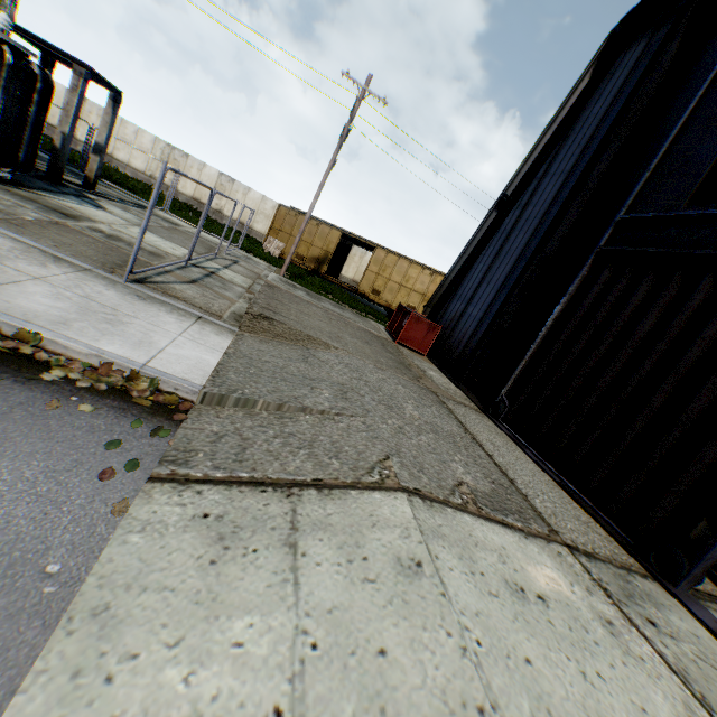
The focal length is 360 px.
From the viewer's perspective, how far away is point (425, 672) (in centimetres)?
201

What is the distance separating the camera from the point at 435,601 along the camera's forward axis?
2.44 meters

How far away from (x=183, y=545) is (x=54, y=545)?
746mm

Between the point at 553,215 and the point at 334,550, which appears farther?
the point at 553,215

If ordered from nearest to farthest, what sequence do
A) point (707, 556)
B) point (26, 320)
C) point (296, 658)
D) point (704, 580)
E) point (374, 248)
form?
point (296, 658) → point (26, 320) → point (707, 556) → point (704, 580) → point (374, 248)

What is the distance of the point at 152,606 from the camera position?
2094mm

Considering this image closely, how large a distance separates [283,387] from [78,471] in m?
2.59

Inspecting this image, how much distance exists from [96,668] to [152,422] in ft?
7.58

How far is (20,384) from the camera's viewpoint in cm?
334

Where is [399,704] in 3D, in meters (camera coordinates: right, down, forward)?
(0.21, 1.78, 1.85)

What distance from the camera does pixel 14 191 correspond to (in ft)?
27.6

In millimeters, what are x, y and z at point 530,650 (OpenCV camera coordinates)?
(1154, 1959, 2406)

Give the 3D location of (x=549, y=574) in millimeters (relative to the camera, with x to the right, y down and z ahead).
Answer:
(1816, 2050, 3408)

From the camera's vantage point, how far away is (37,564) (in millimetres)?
2129

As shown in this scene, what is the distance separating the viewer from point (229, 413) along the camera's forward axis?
4332 mm

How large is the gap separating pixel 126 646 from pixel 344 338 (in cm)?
717

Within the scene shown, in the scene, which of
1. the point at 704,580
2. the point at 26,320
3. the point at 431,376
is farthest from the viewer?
the point at 431,376

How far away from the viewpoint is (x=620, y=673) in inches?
103

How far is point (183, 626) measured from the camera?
2020 millimetres

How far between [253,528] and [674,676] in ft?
11.9

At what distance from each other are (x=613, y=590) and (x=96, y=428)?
5367 mm

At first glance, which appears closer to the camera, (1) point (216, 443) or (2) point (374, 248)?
(1) point (216, 443)

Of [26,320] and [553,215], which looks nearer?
[26,320]
